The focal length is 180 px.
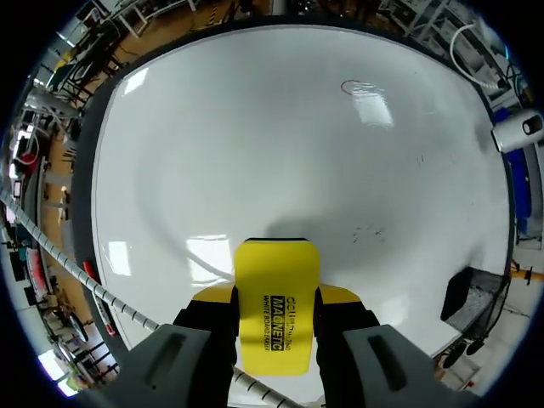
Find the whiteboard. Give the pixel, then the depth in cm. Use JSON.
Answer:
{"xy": [254, 144], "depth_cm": 15.8}

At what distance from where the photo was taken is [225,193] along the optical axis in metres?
0.156

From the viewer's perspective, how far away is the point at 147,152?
161 mm

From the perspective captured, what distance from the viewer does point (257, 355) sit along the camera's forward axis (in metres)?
0.084

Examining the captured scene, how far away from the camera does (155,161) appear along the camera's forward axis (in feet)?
0.523

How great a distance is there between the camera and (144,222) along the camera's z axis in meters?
0.156

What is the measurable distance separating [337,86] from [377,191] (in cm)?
12.5

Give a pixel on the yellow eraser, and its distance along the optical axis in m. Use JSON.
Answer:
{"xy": [277, 276], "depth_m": 0.092}

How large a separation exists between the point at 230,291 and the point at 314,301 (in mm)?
46

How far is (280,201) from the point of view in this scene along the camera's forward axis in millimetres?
155

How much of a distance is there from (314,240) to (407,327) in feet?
0.604

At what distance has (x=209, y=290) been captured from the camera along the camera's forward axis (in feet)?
0.285

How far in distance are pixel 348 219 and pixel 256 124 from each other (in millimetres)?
125

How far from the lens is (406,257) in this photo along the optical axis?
0.488ft

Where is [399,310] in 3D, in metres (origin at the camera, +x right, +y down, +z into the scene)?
(0.142, 0.118, 0.145)

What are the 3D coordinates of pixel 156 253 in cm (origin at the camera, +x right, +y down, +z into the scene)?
(-12.6, 4.8, 15.4)
